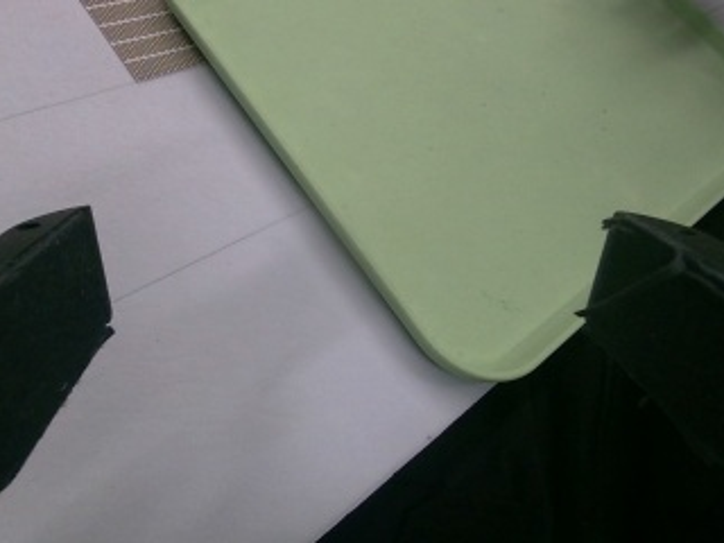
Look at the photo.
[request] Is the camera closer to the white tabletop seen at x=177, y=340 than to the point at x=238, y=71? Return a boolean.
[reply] True
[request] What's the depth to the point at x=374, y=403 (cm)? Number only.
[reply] 18.8
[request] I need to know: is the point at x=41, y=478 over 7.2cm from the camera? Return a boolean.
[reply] True
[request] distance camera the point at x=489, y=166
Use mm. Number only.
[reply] 263
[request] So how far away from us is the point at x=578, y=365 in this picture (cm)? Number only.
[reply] 23.0
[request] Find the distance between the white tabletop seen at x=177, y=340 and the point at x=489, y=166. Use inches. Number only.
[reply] 7.1
